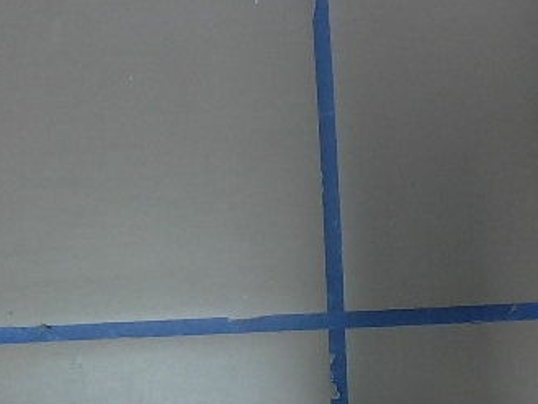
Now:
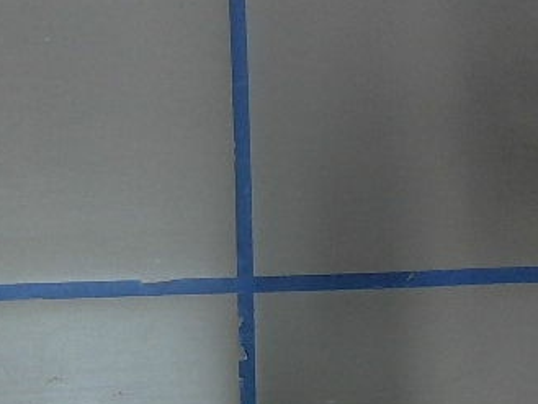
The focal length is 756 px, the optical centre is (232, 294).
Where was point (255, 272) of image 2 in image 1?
[346, 307]
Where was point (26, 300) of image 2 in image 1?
[114, 339]
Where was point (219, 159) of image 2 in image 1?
[307, 192]
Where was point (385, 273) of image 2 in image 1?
[484, 306]
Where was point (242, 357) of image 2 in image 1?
[335, 396]
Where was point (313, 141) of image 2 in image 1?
[404, 170]
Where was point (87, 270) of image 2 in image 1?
[174, 308]
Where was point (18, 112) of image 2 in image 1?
[104, 151]
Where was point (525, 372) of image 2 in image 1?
out of view
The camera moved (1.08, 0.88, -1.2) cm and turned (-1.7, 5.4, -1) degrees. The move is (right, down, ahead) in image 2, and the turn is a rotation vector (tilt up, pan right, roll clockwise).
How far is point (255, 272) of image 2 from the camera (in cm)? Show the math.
In image 1: (346, 307)
Lens distortion: small
Without the rotation = (346, 307) rotated by (1.7, -5.4, 1) degrees = (274, 286)
Parallax in x = 274 - 255 = 19 px
Pixels from centre = 274 - 232 = 42 px
Depth = (focal length · move right - pixels from centre · move ahead) / parallax = (756 · 1.08 - 42 · (-1.2)) / 19 = (816.48 - (-50.4)) / 19 = 866.88 / 19 = 45.6 cm
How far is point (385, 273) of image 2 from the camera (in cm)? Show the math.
In image 1: (484, 306)
Lens distortion: small
Without the rotation = (484, 306) rotated by (1.7, -5.4, 1) degrees = (407, 287)
Parallax in x = 407 - 385 = 22 px
Pixels from centre = 407 - 232 = 175 px
Depth = (focal length · move right - pixels from centre · move ahead) / parallax = (756 · 1.08 - 175 · (-1.2)) / 22 = (816.48 - (-210)) / 22 = 1026.48 / 22 = 46.7 cm
